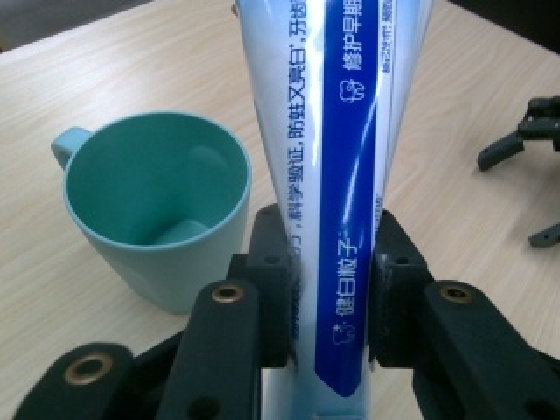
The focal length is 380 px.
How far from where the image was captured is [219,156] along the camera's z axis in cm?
21.8

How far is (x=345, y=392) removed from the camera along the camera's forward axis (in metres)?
0.087

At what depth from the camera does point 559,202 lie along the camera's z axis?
33.3cm

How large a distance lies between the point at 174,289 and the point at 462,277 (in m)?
0.206

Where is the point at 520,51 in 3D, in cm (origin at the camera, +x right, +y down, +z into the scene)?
(31.3, -20.6, 48.5)

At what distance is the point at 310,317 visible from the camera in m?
0.085

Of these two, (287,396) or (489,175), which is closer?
(287,396)

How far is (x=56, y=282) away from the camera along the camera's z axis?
0.246 meters

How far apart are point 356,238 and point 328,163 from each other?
0.018 metres

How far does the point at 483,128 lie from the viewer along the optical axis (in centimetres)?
38.2

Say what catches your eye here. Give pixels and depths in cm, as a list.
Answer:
- tube (335, 175): 8.1 cm
- empty mug (154, 205): 25.0 cm

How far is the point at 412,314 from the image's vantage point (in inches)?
3.06

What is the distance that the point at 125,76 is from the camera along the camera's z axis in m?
0.374

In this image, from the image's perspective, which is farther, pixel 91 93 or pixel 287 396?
pixel 91 93

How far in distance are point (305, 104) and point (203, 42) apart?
390 millimetres

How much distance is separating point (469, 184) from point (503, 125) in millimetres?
108

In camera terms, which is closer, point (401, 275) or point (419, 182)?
point (401, 275)

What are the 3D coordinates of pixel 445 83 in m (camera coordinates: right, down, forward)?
(0.186, -0.142, 0.421)
